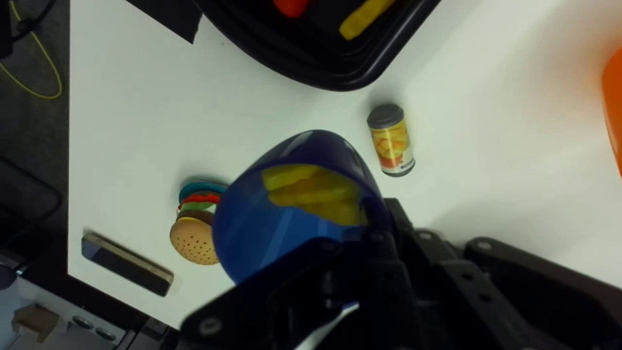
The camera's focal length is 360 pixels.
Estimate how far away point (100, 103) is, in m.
0.352
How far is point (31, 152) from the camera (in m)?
1.776
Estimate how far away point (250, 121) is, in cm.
31.9
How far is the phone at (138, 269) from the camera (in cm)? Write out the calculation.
True size: about 14.6 cm
Edge pixels: (81, 240), (170, 286)
Size in pixels = sqrt((170 - 81)^2 + (286 - 240)^2) = 100 px
Distance = focal length * true size / size in pixels = 360 * 14.6 / 100 = 52.6 cm
